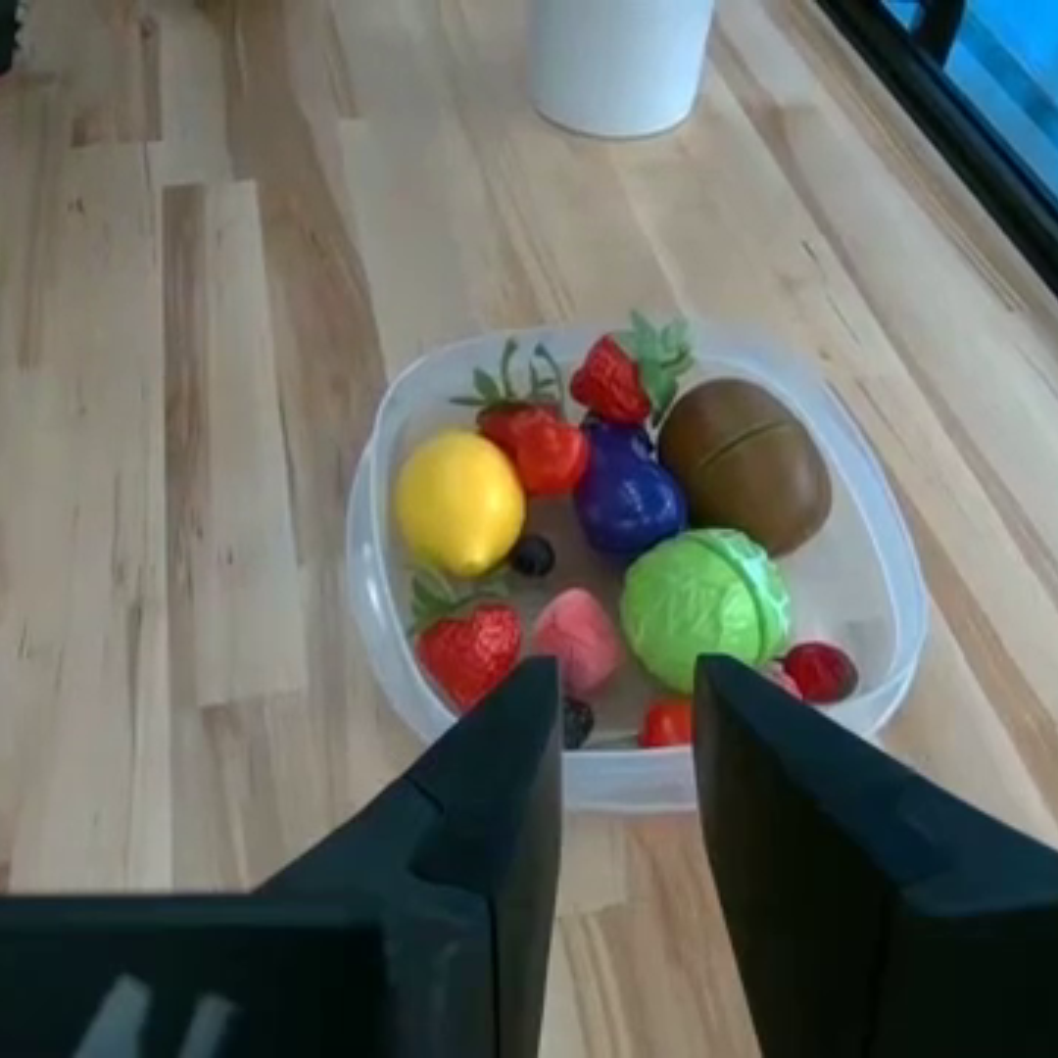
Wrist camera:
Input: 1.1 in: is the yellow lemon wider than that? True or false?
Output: true
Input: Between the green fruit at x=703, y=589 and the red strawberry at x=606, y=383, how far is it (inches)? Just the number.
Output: 3.3
